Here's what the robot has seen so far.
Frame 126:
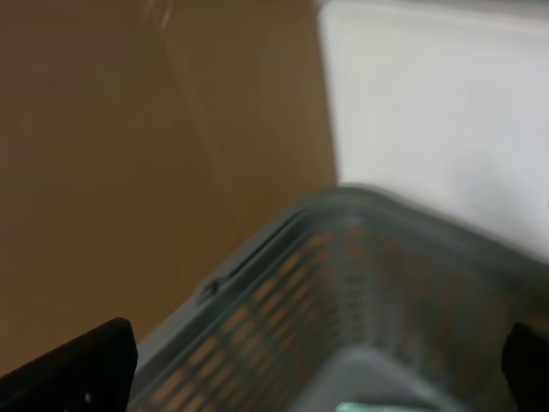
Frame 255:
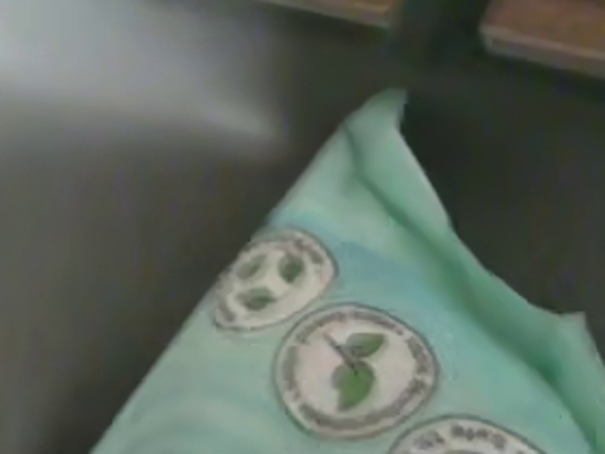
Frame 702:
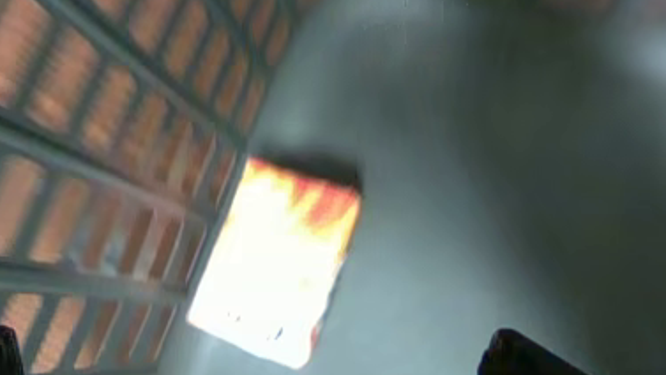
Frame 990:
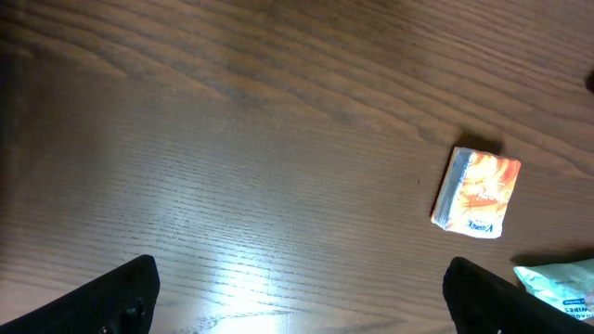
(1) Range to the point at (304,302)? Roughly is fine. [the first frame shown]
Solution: 16 inches or so.
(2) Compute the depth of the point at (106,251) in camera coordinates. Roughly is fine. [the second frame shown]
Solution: About 4 inches from the camera.
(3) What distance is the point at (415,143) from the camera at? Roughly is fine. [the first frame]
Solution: That's 22 inches.
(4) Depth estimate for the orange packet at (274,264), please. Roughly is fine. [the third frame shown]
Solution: I'd say 9 inches.
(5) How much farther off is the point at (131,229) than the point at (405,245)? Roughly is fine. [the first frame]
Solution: The point at (131,229) is 5 inches farther back.
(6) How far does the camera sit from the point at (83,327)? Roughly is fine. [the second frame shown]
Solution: It's about 4 inches away.
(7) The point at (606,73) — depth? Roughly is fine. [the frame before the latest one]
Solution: I'd say 10 inches.
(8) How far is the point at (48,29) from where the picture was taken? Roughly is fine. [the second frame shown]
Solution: Maybe 4 inches.
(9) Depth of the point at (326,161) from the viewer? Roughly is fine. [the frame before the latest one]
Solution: Approximately 10 inches.
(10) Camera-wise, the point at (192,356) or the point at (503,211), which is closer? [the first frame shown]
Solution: Closer: the point at (192,356)
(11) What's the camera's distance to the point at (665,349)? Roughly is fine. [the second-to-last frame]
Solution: It's roughly 9 inches from the lens.
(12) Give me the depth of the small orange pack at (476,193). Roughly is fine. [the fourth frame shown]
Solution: The small orange pack at (476,193) sits about 10 inches away.
